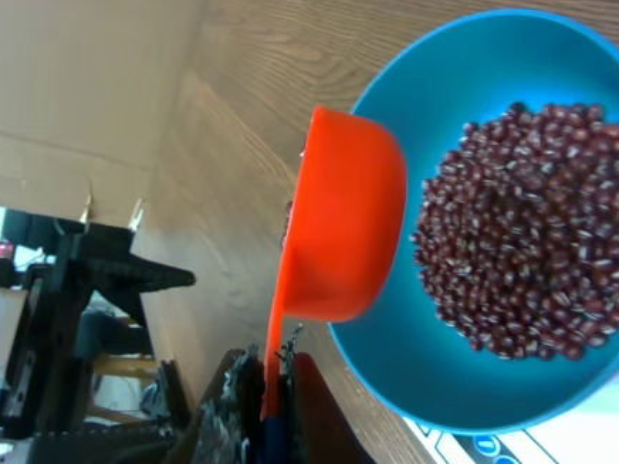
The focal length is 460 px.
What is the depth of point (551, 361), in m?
0.195
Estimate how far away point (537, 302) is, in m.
0.197
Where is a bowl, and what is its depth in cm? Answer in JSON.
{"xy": [503, 57], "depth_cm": 20.2}
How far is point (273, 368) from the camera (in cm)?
8.3
